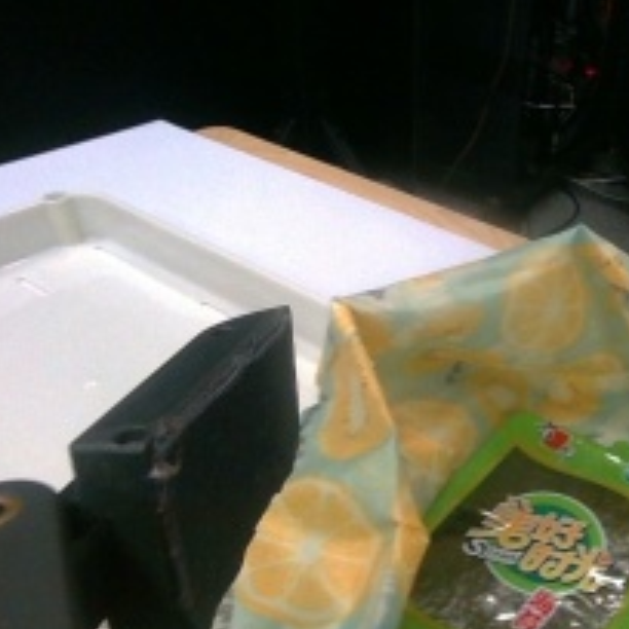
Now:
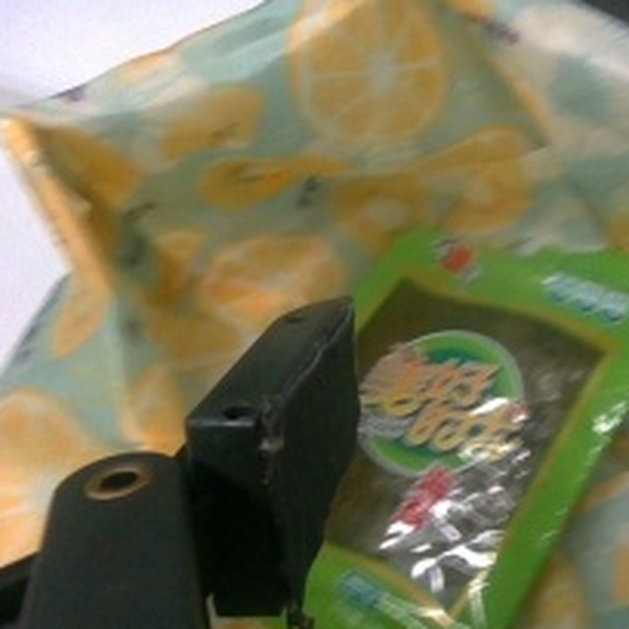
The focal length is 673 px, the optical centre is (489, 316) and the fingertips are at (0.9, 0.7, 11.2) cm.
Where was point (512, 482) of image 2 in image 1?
[600, 610]
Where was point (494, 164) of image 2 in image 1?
[581, 375]
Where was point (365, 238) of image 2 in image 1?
[489, 413]
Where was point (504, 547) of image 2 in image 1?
out of view
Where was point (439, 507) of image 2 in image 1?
[545, 620]
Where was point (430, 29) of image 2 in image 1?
[581, 286]
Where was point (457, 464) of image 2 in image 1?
[559, 590]
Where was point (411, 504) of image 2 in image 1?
[525, 614]
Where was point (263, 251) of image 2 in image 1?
[422, 409]
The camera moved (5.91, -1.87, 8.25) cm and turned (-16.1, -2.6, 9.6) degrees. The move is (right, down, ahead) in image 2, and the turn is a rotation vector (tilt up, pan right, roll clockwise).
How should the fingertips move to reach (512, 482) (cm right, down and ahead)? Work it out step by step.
Match in image 1: (600, 610)
Lens distortion: small
Corrected for the turn = (600, 610) rotated by (16.1, 2.6, -9.6) degrees = (652, 384)
Shift in x = 652 - 512 = 140 px
Pixels from centre = 652 - 489 = 163 px
Depth = (focal length × move right - pixels from centre × move ahead) / shift = (673 × 5.91 - 163 × 8.25) / 140 = (3977.43 - 1344.75) / 140 = 2632.68 / 140 = 18.8 cm
Right of the camera = (x - centre x) × depth / focal length = (512 - 489) × 18.8 / 673 = 0.6 cm
Down from the camera = (y - centre y) × depth / focal length = (482 - 316) × 18.8 / 673 = 4.6 cm
From the fingertips = (right, down, depth) - fingertips = (0.6, 4.6, 18.8) - (0.9, 0.7, 11.2) = (-0.3, 3.9, 7.6) cm
Between the fingers? no
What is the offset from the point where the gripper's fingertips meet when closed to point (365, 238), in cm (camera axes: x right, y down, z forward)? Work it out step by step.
Match in image 1: (489, 413)
Lens distortion: small
Corrected for the turn = (489, 413) rotated by (16.1, 2.6, -9.6) degrees = (520, 220)
Shift in x = 520 - 365 = 155 px
Pixels from centre = 520 - 489 = 31 px
Depth = (focal length × move right - pixels from centre × move ahead) / shift = (673 × 5.91 - 31 × 8.25) / 155 = (3977.43 - 255.75) / 155 = 3721.68 / 155 = 24.0 cm
Right of the camera = (x - centre x) × depth / focal length = (365 - 489) × 24.0 / 673 = -4.4 cm
Down from the camera = (y - centre y) × depth / focal length = (238 - 316) × 24.0 / 673 = -2.8 cm
From the fingertips = (right, down, depth) - fingertips = (-4.4, -2.8, 24.0) - (0.9, 0.7, 11.2) = (-5.3, -3.5, 12.8) cm
Between the fingers? no
